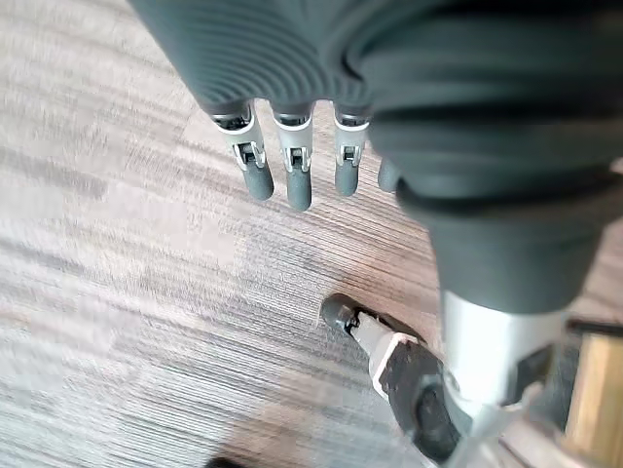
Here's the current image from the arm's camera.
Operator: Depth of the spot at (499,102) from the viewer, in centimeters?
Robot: 4.3 centimeters.
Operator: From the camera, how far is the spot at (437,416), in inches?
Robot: 8.2 inches.
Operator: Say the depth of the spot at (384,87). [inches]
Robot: 2.0 inches.
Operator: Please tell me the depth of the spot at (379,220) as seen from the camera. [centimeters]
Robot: 51.0 centimeters.
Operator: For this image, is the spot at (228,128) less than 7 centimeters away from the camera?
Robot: Nope.
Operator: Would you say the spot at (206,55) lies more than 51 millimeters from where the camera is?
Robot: Yep.
